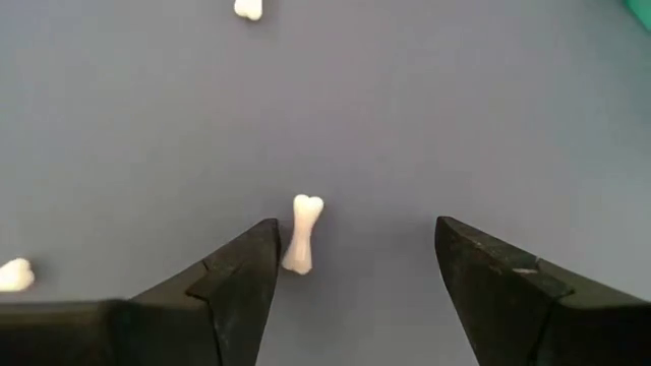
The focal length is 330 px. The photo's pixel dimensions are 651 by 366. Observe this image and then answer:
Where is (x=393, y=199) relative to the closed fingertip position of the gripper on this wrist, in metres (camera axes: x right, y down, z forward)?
(0.012, -0.013, 0.002)

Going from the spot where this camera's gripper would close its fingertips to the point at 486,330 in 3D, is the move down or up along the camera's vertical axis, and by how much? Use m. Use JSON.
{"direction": "down", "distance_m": 0.017}

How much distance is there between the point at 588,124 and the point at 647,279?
5.9 centimetres

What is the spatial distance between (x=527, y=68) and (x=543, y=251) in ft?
0.215

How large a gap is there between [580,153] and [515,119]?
1.07 inches

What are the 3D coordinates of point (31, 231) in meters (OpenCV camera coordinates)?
(-0.091, 0.015, 0.101)

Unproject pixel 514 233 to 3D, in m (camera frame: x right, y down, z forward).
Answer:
(0.066, 0.018, 0.114)

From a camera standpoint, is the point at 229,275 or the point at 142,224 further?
the point at 142,224

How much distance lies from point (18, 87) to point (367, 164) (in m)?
0.114

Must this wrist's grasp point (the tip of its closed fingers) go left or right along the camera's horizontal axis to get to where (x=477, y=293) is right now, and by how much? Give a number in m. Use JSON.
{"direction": "right", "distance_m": 0.027}

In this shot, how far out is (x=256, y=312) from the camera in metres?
0.083

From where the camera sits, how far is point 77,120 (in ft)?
0.341

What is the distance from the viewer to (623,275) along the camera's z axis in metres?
0.116

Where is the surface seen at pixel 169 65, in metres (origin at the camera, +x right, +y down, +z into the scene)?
(-0.051, -0.038, 0.107)

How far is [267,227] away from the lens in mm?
98

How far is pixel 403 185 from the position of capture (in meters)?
0.111

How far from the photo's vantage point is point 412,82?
0.114m

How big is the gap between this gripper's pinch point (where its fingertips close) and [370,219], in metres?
0.008

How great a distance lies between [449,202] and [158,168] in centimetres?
9.7

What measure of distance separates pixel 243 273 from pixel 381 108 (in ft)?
0.232

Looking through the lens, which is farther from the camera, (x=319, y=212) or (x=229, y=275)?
(x=319, y=212)

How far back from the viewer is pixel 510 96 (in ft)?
0.383

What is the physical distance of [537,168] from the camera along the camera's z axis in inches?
4.56

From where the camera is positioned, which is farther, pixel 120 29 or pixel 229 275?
pixel 120 29

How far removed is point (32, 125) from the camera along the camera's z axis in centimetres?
10.3
